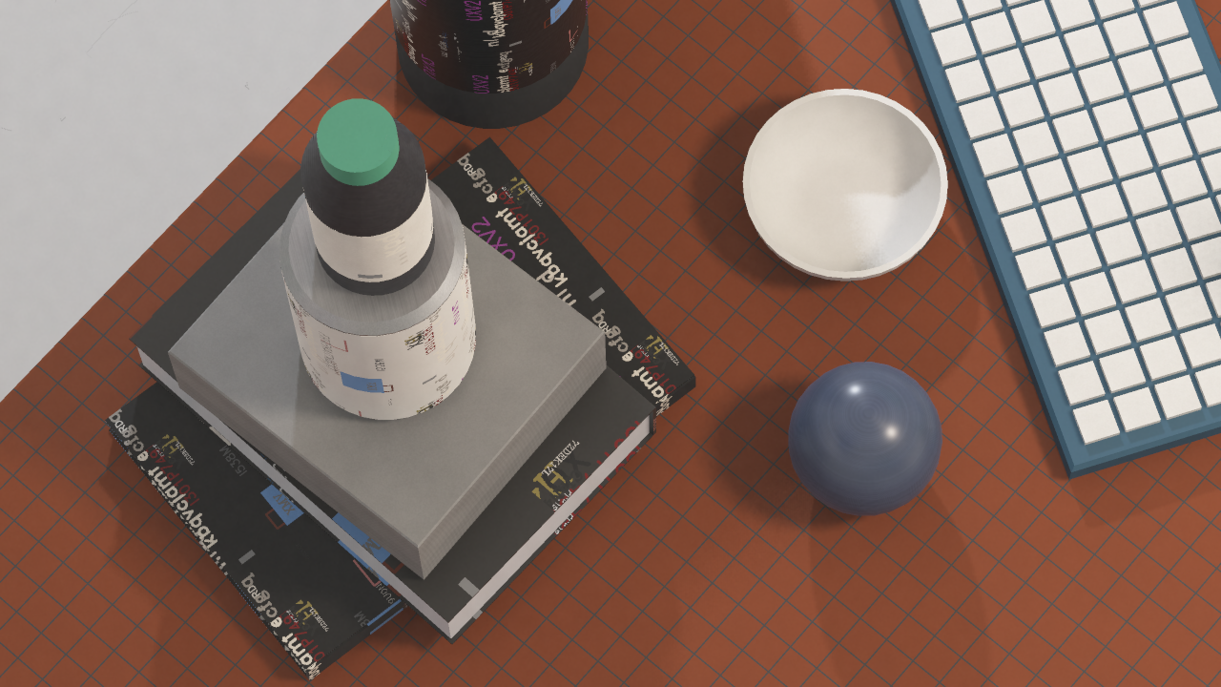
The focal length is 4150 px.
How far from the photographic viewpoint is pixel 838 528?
5.970ft

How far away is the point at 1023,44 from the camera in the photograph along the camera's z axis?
1883 mm

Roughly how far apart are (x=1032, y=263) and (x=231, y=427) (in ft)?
1.188

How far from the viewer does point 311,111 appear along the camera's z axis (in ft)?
6.206

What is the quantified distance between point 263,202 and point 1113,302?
0.384 metres

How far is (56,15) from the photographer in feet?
8.437

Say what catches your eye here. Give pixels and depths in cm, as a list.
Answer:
- can (382,333): 163.9 cm
- ball (865,438): 176.5 cm

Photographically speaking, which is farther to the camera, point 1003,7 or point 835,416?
point 1003,7

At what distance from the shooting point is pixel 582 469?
1779mm

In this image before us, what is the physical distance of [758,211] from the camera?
72.90 inches

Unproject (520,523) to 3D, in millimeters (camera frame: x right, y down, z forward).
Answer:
(-38, 77, 1771)

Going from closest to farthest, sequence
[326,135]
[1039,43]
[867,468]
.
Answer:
[326,135] < [867,468] < [1039,43]

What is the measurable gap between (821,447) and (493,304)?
0.502 feet

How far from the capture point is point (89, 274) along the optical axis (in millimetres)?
2512

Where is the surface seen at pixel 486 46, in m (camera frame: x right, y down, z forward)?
(-0.054, -0.129, 1.802)

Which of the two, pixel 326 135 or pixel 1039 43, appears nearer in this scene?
pixel 326 135

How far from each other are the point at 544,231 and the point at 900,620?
0.775ft

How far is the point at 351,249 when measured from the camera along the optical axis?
5.236 feet
